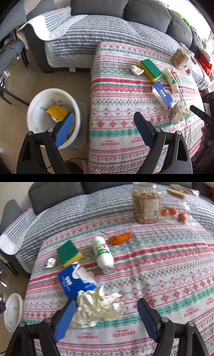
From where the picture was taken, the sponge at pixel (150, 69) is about 10 inches away.
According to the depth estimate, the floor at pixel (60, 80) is 24 inches from the camera.
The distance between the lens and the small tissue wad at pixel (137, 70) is 10 inches.
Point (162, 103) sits 9 inches from the camera.
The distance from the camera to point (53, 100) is 11 inches.
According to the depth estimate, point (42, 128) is 9 inches from the camera.
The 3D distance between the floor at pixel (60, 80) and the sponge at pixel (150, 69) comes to 25 inches.
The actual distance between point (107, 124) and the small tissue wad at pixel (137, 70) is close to 8 inches.
